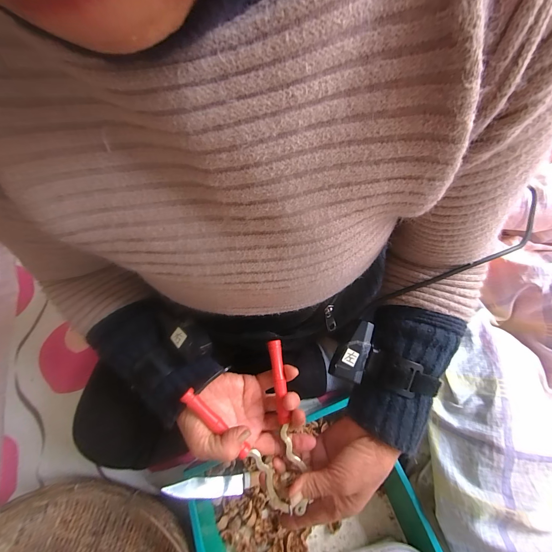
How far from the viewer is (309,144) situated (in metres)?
0.14

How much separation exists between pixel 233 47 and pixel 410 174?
112 millimetres

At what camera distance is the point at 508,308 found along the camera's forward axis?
46.3cm

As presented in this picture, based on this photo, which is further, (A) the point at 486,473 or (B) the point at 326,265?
(A) the point at 486,473

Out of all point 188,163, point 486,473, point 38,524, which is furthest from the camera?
point 38,524

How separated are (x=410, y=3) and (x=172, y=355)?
320 mm

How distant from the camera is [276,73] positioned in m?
0.12

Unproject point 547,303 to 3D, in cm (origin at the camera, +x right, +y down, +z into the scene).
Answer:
(43.0, 4.4, 43.1)

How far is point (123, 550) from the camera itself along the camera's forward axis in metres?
0.41

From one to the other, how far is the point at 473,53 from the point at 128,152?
176 millimetres

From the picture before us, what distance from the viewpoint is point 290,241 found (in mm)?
180

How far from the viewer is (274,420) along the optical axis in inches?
12.06

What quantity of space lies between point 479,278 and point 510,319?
0.29m

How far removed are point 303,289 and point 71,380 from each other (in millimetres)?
535

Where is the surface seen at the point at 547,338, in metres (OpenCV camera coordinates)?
(0.437, 0.101, 0.437)

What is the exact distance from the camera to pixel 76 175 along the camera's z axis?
159 millimetres

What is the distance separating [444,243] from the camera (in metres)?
0.24

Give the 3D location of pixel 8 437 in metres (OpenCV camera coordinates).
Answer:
(-0.480, 0.290, 0.487)

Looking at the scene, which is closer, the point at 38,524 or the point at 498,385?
the point at 498,385

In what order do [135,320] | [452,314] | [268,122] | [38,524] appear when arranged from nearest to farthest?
[268,122] < [452,314] < [135,320] < [38,524]

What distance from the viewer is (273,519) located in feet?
1.39

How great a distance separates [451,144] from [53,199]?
22.5 cm

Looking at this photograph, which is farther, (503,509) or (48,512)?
(48,512)
